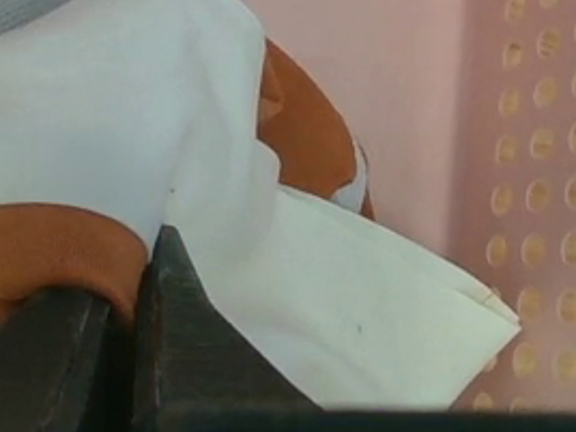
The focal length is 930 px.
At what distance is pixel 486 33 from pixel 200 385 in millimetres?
231

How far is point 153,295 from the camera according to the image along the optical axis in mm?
111

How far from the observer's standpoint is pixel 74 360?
9.0 cm

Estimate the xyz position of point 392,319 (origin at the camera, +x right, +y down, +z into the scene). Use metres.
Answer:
(0.024, 0.024, 0.233)

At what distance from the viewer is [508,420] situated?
0.118 ft

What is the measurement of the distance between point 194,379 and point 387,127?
21.2 cm

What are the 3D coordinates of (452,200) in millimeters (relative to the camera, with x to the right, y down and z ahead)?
(50, -5, 295)

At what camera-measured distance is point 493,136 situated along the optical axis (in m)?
0.284

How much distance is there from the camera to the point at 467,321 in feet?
0.816

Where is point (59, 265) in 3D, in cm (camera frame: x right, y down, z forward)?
(-3.0, 0.6, 11.8)

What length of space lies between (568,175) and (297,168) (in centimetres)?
7.5

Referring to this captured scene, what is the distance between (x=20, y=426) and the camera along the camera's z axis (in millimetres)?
72

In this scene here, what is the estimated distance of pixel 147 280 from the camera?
0.119 metres

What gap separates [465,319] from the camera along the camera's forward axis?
248 mm

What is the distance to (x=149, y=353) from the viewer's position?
0.093 meters

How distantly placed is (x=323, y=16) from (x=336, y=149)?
0.065 metres

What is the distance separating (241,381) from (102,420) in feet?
0.044
